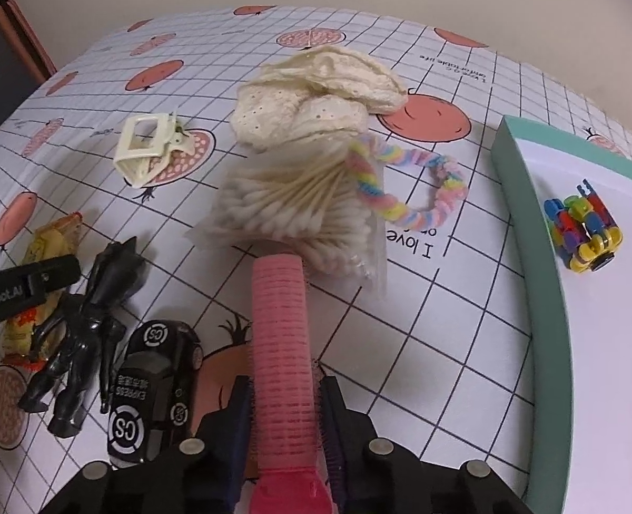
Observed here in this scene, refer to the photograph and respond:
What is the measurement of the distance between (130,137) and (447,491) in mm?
231

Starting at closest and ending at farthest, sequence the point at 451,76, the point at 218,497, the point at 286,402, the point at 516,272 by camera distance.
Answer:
the point at 218,497 < the point at 286,402 < the point at 516,272 < the point at 451,76

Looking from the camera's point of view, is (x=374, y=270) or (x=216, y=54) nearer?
(x=374, y=270)

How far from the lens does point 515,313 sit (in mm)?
121

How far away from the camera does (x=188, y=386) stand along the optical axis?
0.357 feet

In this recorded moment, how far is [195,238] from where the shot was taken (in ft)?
0.483

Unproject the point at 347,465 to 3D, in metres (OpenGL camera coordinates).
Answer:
(0.010, -0.052, -0.069)

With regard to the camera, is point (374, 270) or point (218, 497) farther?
point (374, 270)

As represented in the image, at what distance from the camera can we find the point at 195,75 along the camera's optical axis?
0.244 metres

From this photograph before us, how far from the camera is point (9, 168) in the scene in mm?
224

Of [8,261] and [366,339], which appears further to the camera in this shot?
[8,261]

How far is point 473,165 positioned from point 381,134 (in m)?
0.056

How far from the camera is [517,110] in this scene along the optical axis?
203mm

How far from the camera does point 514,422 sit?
0.098 meters

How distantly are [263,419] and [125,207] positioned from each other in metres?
0.142

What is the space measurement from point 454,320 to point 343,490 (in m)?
0.082

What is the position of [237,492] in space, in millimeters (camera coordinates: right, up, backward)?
(-19, -60, -65)

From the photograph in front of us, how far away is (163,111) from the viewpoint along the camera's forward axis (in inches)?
8.47

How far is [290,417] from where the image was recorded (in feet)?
0.324

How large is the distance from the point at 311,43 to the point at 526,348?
29.6cm

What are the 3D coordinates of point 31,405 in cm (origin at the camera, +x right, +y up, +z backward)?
(-13.1, -6.4, -9.4)

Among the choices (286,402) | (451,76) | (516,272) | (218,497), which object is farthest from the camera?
(451,76)

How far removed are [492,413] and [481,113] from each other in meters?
0.196
